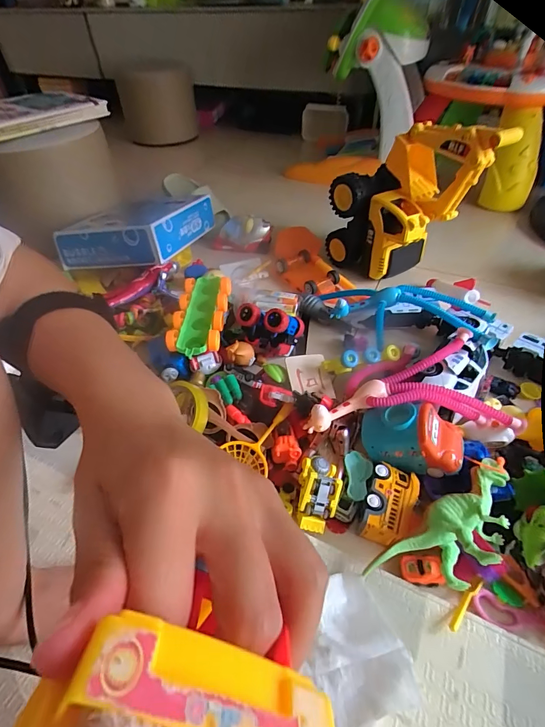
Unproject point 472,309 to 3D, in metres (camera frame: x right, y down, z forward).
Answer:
(0.353, -0.095, 0.655)

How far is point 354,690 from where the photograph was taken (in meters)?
0.337

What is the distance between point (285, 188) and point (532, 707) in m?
1.410

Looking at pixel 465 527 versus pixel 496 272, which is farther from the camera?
pixel 496 272

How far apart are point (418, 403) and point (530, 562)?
0.198 meters

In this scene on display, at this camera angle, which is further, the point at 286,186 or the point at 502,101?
the point at 286,186

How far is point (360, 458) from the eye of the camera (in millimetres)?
499

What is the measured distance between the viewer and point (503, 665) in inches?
13.76

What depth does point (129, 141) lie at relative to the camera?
1.729 metres

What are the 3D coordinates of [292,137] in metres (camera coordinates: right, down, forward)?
(0.090, -1.017, 1.670)

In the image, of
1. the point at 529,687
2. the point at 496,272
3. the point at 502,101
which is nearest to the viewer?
the point at 529,687

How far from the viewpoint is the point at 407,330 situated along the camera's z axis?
28.05 inches

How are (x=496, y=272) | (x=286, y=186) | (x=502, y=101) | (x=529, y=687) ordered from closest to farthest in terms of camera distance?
(x=529, y=687)
(x=496, y=272)
(x=502, y=101)
(x=286, y=186)

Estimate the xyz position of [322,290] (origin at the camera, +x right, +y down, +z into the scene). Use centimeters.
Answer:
(10.8, -15.7, 80.1)

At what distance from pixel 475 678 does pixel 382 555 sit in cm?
12.5

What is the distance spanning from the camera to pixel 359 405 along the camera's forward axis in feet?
1.610

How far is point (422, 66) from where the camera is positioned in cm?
110.1

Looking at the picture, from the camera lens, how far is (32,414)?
257 mm

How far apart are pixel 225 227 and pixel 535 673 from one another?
3.080 ft

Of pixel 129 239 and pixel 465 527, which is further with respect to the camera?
pixel 129 239

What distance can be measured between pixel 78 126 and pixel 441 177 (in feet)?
2.656

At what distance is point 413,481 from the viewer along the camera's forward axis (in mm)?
462

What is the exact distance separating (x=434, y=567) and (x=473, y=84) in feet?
3.718
